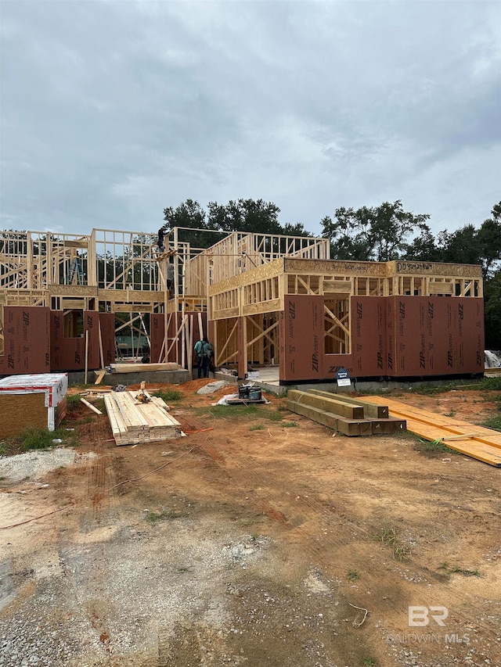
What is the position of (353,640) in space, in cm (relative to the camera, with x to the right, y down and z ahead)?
(66, 196, 279)

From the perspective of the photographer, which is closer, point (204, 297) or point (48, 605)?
point (48, 605)

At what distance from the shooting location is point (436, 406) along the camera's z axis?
11766 mm

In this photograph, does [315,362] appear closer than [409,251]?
Yes

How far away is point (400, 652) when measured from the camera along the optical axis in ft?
8.84

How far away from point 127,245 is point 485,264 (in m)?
25.2

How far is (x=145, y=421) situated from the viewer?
8906 millimetres

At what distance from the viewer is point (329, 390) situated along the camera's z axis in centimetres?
1423

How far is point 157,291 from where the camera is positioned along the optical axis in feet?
78.3

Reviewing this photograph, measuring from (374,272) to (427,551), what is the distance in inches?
475

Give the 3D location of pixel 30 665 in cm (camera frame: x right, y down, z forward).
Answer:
(-131, 198, 261)

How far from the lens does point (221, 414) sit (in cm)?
1116

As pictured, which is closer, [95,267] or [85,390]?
[85,390]

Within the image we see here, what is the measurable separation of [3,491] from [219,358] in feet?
46.7

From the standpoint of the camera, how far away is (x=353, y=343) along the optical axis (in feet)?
48.4

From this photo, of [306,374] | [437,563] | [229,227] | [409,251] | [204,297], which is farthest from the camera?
[229,227]

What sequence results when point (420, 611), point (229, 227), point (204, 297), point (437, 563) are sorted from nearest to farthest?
point (420, 611), point (437, 563), point (204, 297), point (229, 227)

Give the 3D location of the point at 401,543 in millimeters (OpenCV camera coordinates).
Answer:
(1427, 1984, 4129)

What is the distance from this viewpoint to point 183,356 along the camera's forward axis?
19.9m

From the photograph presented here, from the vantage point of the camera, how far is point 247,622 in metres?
2.98

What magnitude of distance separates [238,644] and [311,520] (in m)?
2.05

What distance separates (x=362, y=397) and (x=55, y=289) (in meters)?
13.9

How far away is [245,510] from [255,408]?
6839 millimetres
